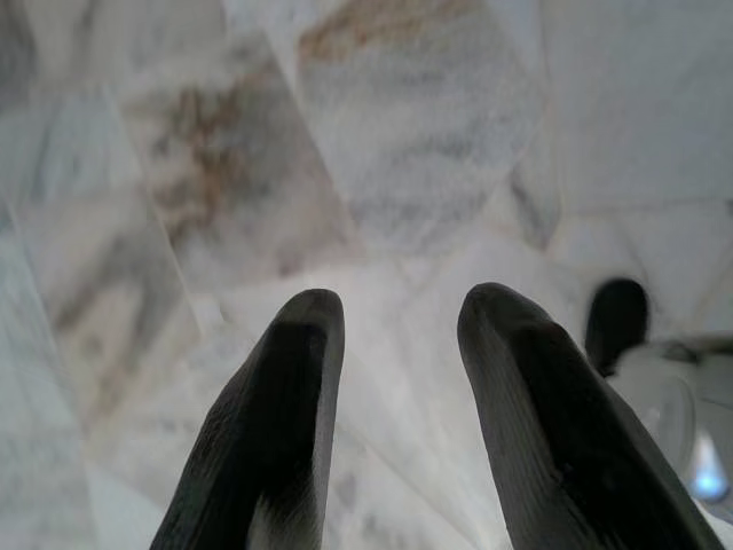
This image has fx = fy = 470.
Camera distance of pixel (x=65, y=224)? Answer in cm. 82.0
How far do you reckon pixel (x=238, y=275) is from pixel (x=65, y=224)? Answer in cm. 37.7
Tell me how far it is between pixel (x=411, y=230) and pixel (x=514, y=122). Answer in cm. 19.7
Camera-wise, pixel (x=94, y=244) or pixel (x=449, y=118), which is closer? pixel (x=449, y=118)
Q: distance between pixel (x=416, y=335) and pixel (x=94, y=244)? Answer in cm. 57.7
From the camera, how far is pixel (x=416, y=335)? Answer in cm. 64.5
